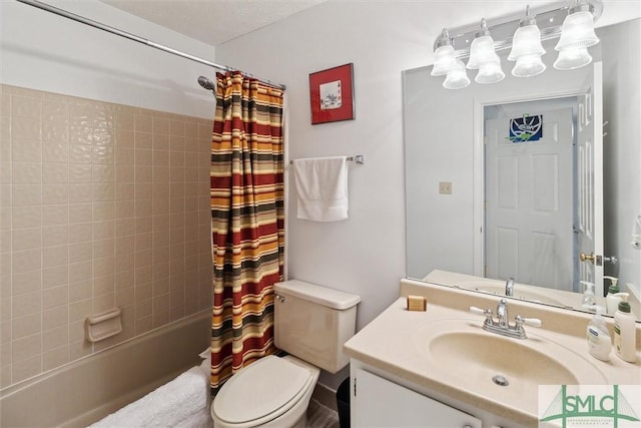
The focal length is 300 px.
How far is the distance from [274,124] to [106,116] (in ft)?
3.22

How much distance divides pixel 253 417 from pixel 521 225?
4.27ft

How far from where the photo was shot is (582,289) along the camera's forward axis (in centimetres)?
111

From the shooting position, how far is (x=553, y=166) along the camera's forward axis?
1.12m

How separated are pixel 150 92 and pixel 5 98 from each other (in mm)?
702

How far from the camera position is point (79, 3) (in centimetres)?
166

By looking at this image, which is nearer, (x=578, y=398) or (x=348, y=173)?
(x=578, y=398)

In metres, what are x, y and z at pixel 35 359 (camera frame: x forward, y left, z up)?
(1.55, 1.46, -0.74)

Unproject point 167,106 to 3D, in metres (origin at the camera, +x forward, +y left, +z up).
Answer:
(2.06, 1.04, 0.73)

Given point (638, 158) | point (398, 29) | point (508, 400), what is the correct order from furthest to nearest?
point (398, 29) → point (638, 158) → point (508, 400)

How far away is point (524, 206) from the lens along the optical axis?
3.90ft

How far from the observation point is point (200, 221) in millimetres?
2277

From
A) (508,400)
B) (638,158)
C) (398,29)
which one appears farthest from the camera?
(398,29)

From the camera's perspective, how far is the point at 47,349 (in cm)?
159

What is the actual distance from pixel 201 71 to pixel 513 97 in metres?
2.05

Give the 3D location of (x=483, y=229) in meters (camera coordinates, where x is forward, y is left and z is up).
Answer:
(1.29, -0.69, -0.06)

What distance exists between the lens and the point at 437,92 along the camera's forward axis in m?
1.34

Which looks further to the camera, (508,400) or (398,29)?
(398,29)

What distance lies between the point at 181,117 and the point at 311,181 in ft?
3.81

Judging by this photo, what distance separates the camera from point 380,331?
3.68 feet

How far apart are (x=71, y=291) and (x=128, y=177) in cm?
70

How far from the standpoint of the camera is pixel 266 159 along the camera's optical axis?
1.73 metres
